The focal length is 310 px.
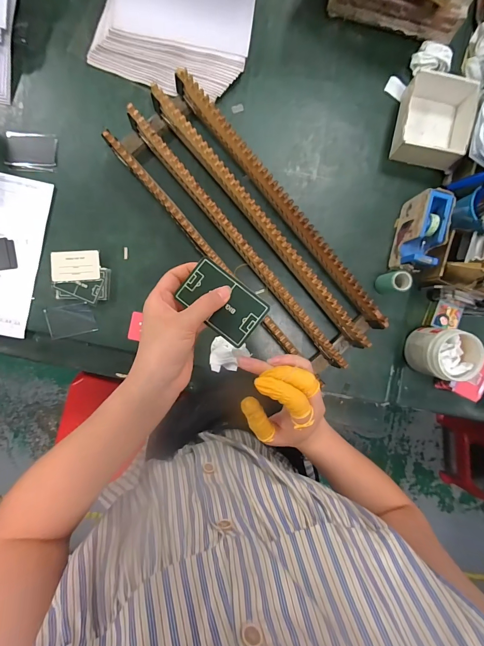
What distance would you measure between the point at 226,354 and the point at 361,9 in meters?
0.684

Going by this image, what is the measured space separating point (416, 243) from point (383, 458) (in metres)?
1.148

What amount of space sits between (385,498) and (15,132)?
852mm

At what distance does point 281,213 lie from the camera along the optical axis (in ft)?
1.859

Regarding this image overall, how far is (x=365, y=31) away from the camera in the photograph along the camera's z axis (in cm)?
59.5

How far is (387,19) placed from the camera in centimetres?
57.2

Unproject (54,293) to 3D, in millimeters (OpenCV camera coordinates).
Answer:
(-344, -55, 560)

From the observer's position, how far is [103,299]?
572 millimetres

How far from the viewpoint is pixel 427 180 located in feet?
2.010

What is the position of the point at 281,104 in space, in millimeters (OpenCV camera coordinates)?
(75, -418, 587)

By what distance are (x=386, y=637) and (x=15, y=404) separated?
153.1cm

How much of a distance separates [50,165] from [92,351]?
0.357 meters

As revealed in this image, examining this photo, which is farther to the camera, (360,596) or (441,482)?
(441,482)

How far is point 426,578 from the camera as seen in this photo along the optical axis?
221 millimetres

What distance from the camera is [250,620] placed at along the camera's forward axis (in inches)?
7.59

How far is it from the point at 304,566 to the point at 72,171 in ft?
2.218

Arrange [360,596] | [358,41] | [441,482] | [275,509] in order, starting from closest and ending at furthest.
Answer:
1. [360,596]
2. [275,509]
3. [358,41]
4. [441,482]

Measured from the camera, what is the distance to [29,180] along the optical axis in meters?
0.565

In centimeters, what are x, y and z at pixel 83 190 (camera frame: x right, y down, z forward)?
(-29.3, -24.5, 56.5)

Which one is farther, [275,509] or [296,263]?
[296,263]

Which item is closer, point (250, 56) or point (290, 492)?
point (290, 492)

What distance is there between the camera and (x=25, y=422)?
130.5 cm

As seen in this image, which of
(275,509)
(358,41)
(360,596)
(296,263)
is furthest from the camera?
(358,41)
